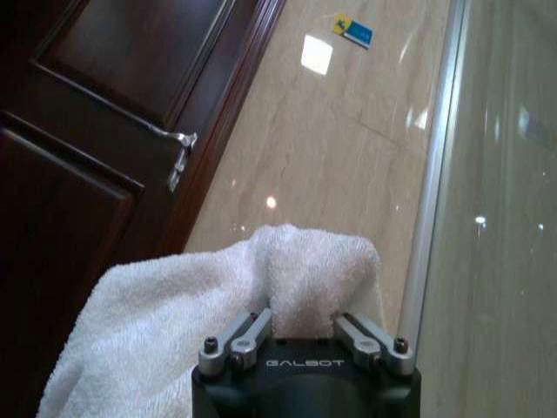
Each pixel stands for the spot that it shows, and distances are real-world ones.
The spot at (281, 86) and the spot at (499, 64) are 704 millimetres apart.
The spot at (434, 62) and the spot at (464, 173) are 327 millimetres apart.
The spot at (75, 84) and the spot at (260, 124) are 573 millimetres apart.
